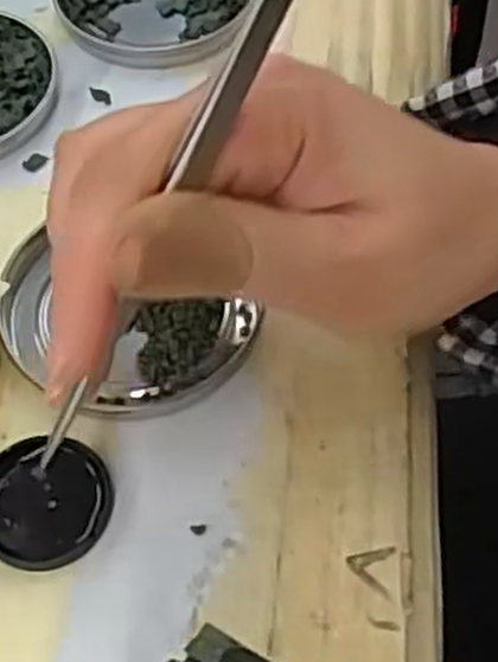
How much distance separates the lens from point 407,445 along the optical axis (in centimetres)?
26.6

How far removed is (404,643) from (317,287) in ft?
0.317

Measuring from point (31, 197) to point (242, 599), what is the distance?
15.4cm

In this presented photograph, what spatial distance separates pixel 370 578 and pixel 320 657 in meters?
0.024

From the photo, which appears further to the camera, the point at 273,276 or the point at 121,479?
the point at 121,479

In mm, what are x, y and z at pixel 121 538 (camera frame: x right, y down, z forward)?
(-34, 55, 253)

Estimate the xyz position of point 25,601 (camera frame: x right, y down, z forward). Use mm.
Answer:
(-57, 69, 245)

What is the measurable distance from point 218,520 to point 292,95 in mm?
117

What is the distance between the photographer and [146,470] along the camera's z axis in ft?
0.853

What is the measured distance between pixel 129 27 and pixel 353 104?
0.187 meters

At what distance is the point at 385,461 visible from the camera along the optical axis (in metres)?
0.263

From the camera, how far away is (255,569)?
0.815ft

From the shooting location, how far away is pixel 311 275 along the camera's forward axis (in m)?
0.202

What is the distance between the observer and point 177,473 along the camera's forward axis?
0.854ft

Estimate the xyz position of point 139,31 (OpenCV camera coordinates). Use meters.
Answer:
(-0.043, -0.118, 0.363)

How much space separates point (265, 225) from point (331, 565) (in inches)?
3.91

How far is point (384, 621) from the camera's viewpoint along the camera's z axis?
0.789 ft

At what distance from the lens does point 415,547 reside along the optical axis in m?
0.250

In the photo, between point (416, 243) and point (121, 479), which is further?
point (121, 479)

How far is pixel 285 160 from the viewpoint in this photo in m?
0.200
